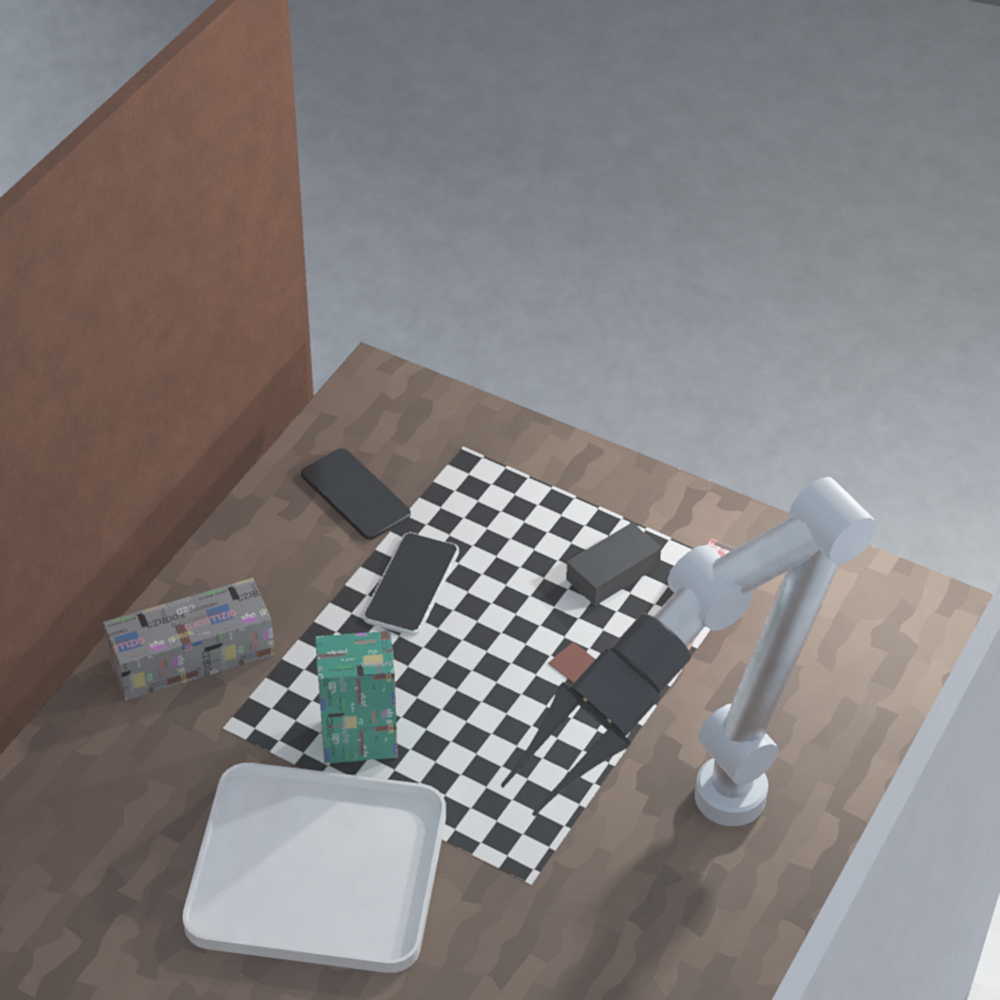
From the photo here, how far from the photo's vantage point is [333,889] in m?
2.67

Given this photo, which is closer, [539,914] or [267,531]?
[539,914]

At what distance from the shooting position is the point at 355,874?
268.3 centimetres

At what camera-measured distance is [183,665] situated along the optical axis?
9.352ft

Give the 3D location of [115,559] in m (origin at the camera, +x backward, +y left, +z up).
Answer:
(-3.081, 0.502, -0.078)

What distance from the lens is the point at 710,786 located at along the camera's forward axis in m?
2.73

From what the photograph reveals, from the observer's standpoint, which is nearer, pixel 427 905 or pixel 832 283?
pixel 427 905

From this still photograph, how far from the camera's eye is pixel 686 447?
434.0 centimetres

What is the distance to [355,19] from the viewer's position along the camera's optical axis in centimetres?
522.8

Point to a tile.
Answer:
[572,662]

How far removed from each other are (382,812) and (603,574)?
0.43 metres

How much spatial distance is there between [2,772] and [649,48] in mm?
2873

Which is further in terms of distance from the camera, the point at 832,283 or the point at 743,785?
the point at 832,283

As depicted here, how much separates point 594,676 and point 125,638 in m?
0.64

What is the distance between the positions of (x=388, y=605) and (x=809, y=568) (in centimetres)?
65.2

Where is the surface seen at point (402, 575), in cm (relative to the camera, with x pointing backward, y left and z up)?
(-298.4, 12.3, -9.5)

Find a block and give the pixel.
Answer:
[613,563]

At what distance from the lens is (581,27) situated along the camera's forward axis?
5218mm

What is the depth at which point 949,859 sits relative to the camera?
8.546 ft
